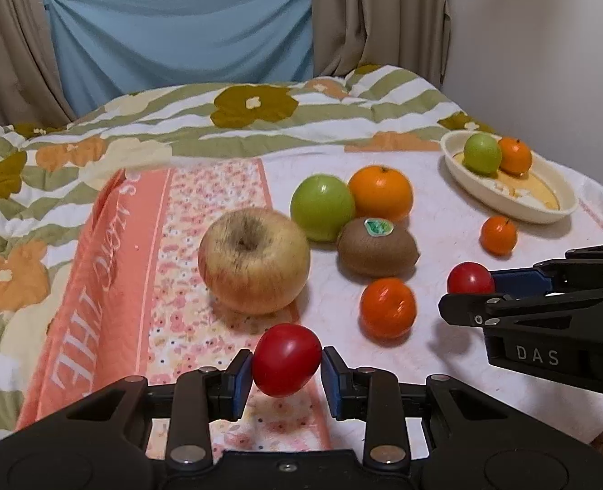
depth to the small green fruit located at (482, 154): 37.0cm
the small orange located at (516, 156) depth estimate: 37.9cm
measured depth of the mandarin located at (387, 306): 20.4cm
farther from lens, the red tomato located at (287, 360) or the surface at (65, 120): the surface at (65, 120)
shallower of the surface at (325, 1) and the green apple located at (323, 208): the green apple located at (323, 208)
